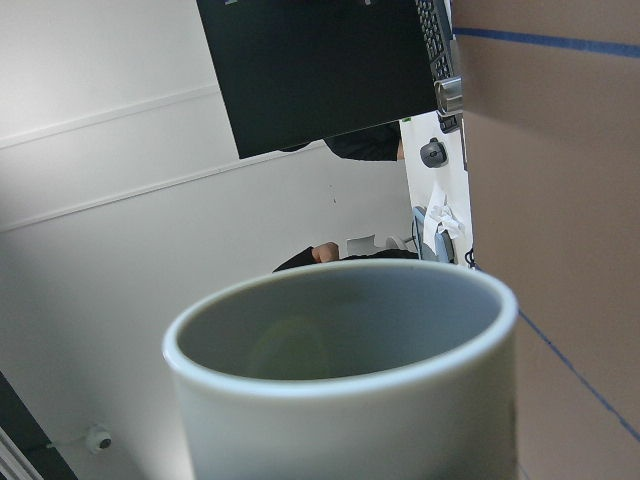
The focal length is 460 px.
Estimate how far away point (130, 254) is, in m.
2.731
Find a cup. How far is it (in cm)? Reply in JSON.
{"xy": [332, 405], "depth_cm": 8.3}
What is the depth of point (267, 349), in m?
0.141
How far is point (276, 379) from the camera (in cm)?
14.4
